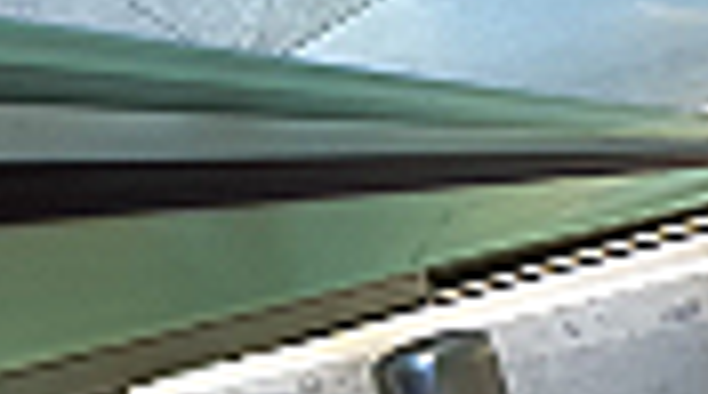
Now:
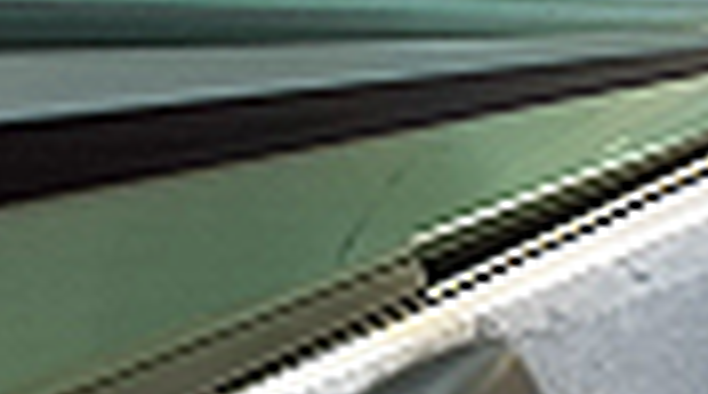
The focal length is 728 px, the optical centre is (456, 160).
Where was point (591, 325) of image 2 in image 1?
[520, 366]
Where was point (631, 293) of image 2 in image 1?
[561, 344]
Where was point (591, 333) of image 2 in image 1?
[519, 374]
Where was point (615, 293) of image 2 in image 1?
[547, 341]
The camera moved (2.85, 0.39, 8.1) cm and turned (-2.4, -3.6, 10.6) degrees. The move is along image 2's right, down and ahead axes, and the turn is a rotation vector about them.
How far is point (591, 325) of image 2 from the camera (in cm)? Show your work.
Match in image 1: (520, 366)
Lens distortion: small
With the camera's turn undone = (520, 366) rotated by (2.4, 3.6, -10.6) degrees = (599, 316)
Disparity in y = 316 − 325 = -9 px, too small to triangulate
Depth by eye ≈ 111.7 cm
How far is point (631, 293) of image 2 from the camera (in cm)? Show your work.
Match in image 1: (561, 344)
Lens distortion: small
With the camera's turn undone = (561, 344) rotated by (2.4, 3.6, -10.6) degrees = (636, 287)
Disparity in y = 287 − 293 = -6 px, too small to triangulate
Depth by eye ≈ 106.4 cm
